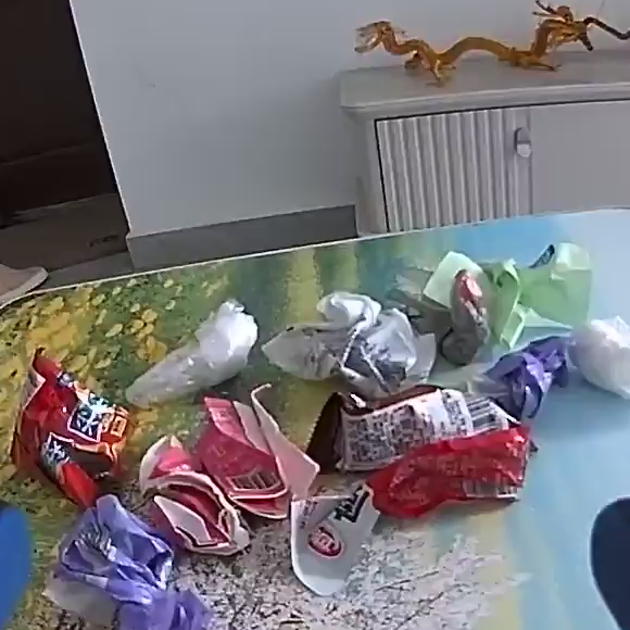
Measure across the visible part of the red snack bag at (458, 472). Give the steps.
Real size ~ 7.1 cm
Edges: (370, 490), (527, 459)
Apparent size = sqrt((527 - 370)**2 + (490 - 459)**2) = 160 px
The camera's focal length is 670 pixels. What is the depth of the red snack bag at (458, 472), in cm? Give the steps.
Depth = focal length * real size / apparent size = 670 * 7.1 / 160 = 29.7 cm
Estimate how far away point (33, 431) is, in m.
0.334
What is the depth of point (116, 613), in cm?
25.8
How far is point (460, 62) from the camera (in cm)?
131.9
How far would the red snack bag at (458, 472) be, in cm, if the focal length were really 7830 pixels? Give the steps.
Depth = focal length * real size / apparent size = 7830 * 7.1 / 160 = 347.5 cm
